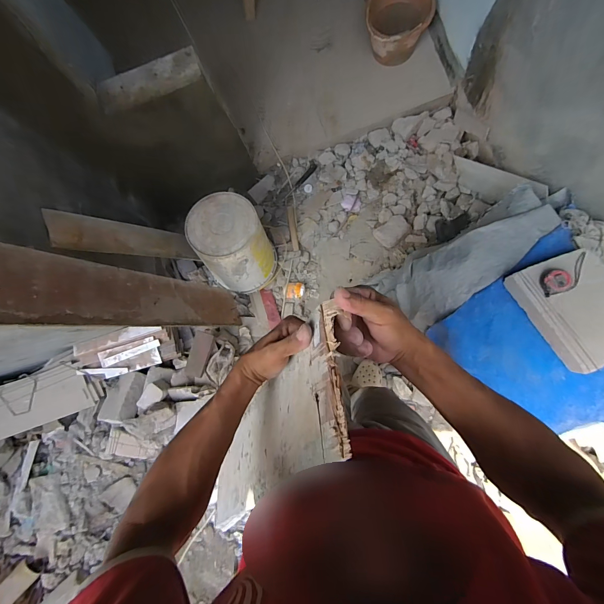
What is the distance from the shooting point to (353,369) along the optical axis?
4.726 feet

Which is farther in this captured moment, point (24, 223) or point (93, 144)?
point (93, 144)

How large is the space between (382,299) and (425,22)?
174.3 cm

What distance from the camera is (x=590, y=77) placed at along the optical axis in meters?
0.870

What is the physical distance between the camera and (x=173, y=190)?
154.1 cm

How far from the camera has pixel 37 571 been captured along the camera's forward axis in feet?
4.777

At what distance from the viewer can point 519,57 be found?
107.0 cm

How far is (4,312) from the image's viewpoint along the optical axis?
2.044ft

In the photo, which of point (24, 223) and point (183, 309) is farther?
point (183, 309)

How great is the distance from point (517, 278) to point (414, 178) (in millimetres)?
869

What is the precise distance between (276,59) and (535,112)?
4.245 ft

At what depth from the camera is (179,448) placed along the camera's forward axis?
0.385 m

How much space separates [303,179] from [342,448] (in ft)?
5.202

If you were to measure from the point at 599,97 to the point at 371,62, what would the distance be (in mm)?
1109

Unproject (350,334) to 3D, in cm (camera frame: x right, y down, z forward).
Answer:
(5.4, 3.7, 36.2)

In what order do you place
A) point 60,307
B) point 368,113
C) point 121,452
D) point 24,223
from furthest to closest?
point 368,113 → point 121,452 → point 24,223 → point 60,307

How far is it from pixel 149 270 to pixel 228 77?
1.063 m

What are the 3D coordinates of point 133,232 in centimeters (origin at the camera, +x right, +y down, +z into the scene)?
(-62.5, -25.8, 119.3)

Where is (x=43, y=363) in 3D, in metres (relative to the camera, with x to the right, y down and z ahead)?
(-1.169, 0.276, 1.451)

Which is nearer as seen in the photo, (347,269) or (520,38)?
(520,38)

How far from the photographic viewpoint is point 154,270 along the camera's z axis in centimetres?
149.7

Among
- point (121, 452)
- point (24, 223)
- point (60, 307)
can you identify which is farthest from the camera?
point (121, 452)

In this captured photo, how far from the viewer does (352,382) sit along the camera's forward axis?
135.4cm
